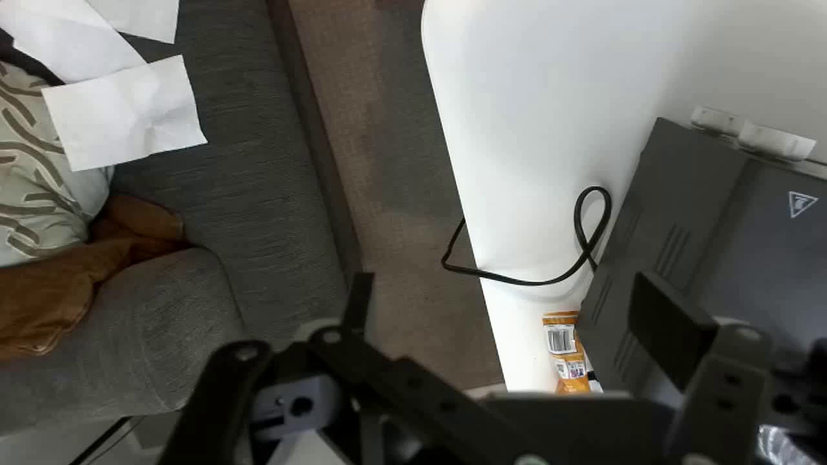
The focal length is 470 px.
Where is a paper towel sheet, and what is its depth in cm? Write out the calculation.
Position in the image: (125, 113)
Opposite edges: (57, 132), (194, 98)
Apparent span = sqrt((194 - 57)^2 + (132 - 98)^2) = 141 px
True span: about 25.4 cm
Depth = focal length * true span / apparent span = 470 * 25.4 / 141 = 84.7 cm
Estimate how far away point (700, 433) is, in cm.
7.5
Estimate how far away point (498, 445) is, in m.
0.073
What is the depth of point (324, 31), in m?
1.220
